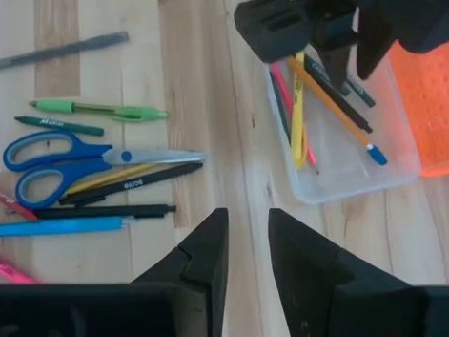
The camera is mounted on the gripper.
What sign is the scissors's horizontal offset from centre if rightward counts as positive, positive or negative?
Negative.
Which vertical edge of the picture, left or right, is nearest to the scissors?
Left.
